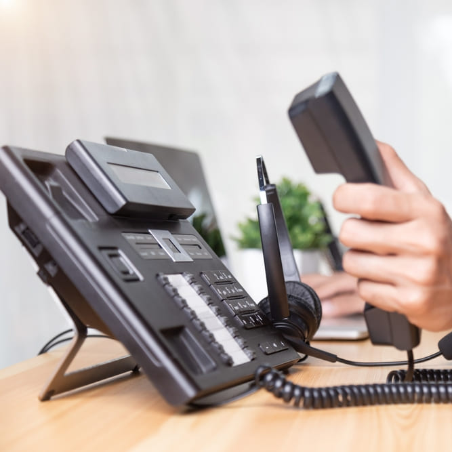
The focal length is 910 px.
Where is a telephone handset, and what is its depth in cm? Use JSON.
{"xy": [357, 164], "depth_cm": 57.8}
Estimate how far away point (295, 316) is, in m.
0.717
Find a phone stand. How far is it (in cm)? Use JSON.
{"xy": [83, 373], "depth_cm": 64.6}
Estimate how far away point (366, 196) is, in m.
0.562
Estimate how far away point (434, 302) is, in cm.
58.6
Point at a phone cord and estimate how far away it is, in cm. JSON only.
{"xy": [436, 387], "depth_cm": 60.0}
